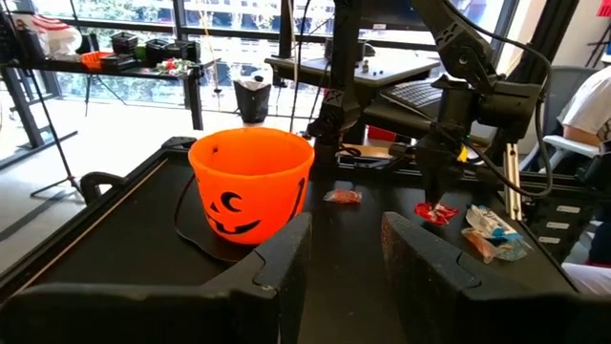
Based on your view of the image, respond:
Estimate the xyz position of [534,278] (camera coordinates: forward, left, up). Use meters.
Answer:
(0.442, -0.326, -0.149)

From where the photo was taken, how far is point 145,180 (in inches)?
23.90

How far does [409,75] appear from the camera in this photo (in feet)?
3.516

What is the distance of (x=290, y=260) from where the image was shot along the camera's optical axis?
0.072 metres

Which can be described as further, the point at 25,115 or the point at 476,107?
the point at 25,115

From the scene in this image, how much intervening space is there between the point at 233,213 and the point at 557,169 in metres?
1.676

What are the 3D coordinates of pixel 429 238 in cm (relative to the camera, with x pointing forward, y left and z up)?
(8.2, -3.2, -1.7)

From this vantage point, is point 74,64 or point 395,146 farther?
point 74,64

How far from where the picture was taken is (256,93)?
3068mm

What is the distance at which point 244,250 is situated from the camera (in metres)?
0.453

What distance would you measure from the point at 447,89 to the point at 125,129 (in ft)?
10.395

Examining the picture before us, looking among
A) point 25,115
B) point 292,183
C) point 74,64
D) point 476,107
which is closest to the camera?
point 292,183

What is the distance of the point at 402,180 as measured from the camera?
673 mm

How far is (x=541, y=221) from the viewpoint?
676 millimetres

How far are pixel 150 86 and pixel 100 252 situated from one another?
138.83 inches

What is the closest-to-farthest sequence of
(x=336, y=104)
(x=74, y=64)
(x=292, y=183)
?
(x=292, y=183)
(x=336, y=104)
(x=74, y=64)

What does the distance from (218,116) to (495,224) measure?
10.571ft

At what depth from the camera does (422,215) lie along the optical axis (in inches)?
21.27

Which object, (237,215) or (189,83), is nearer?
(237,215)

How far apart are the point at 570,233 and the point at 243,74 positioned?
3.343 meters

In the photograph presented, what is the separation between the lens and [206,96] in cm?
348.1

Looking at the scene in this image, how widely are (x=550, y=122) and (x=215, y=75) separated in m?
2.837

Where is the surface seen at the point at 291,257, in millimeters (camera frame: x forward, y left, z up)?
(73, 4, -19)
